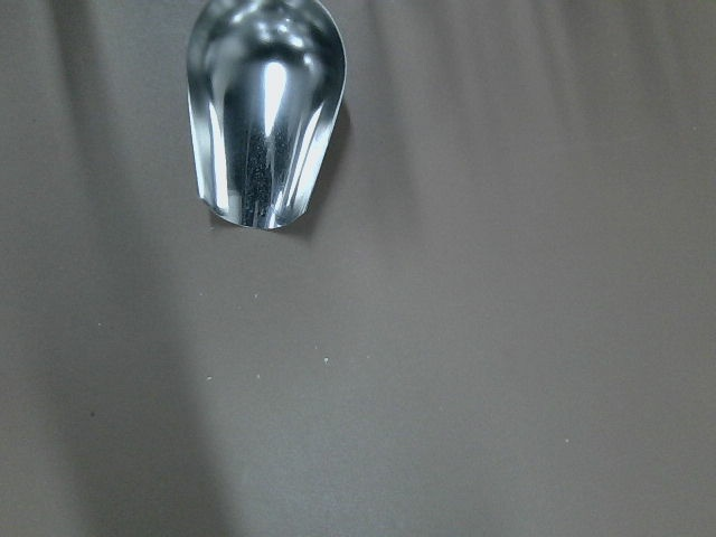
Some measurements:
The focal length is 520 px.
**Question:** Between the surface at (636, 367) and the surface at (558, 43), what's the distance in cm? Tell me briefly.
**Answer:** approx 24.5 cm

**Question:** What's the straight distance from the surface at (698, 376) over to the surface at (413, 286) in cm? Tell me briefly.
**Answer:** I get 22.9 cm.

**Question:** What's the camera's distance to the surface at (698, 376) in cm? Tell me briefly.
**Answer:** About 38.7 cm from the camera.

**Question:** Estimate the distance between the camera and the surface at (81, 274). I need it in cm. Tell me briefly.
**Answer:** I'd say 33.5 cm.

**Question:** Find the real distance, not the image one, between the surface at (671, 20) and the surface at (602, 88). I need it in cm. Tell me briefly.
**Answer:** Just about 7.9 cm.

